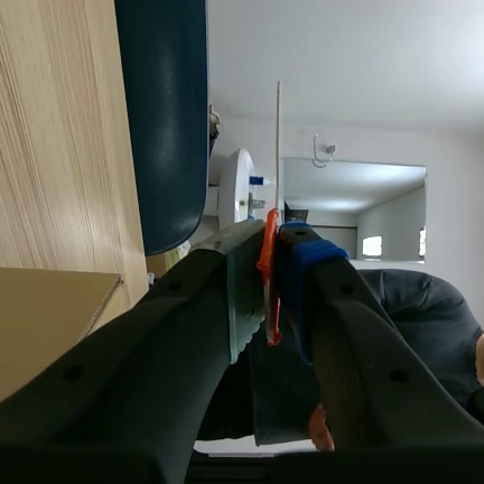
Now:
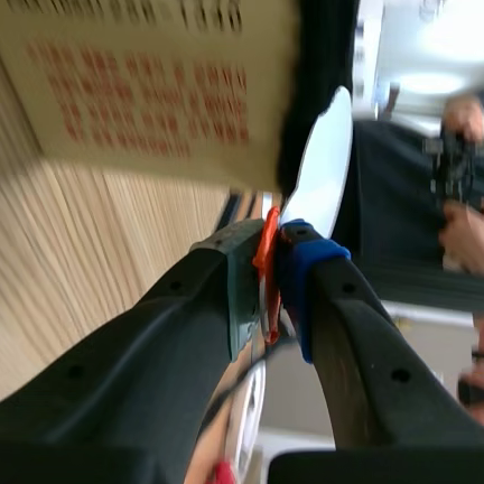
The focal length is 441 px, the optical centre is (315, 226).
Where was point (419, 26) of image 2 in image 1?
[314, 169]
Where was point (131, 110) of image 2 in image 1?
out of view
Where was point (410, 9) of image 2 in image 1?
[304, 159]
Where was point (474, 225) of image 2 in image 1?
hidden
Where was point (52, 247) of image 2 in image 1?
out of view
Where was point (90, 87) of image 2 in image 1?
out of view
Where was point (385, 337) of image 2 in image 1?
on the gripper
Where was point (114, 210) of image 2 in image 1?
out of view
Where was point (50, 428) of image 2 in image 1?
on the gripper
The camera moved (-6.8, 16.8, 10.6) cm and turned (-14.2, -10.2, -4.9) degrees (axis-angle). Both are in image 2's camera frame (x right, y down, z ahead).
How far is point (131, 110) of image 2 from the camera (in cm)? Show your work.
In image 1: out of view, so can't triangulate
Depth by eye ≈ 14.8 cm
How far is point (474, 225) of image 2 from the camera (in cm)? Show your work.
In image 1: hidden, so can't triangulate
Depth by eye ≈ 85.3 cm
